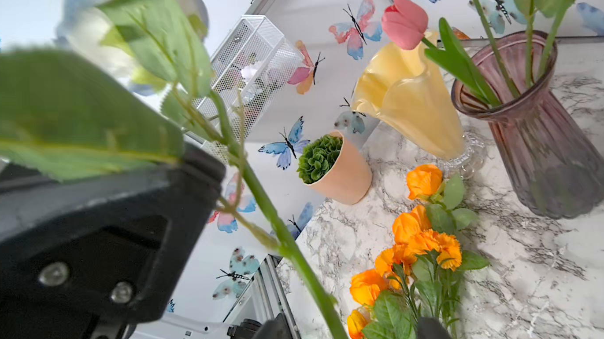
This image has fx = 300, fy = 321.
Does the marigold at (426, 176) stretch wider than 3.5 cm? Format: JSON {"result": true}
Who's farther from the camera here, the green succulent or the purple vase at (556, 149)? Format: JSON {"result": "green succulent"}
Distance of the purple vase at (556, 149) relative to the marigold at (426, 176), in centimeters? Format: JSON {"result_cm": 23.8}
